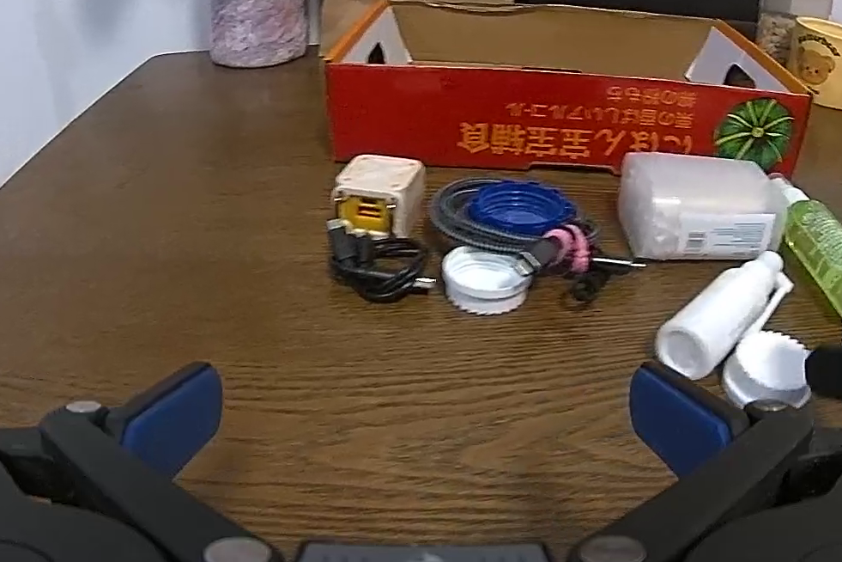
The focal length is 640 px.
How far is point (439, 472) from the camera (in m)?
0.22
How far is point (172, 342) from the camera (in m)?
0.27
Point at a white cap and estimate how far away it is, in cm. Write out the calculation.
Pixel: (485, 283)
Edges: (441, 275), (528, 291)
Size in the image = √((528 - 441)² + (291 - 275)²) = 88 px
Physical size ≈ 4.1 cm
Distance from the camera = focal length · physical size / size in the image = 640 · 4.1 / 88 = 29.8 cm
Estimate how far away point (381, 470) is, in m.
0.22
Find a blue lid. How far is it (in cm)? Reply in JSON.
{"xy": [500, 210], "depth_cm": 35.0}
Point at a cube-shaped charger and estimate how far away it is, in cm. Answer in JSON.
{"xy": [378, 199], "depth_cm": 34.0}
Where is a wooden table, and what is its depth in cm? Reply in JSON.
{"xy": [174, 255], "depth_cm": 33.9}
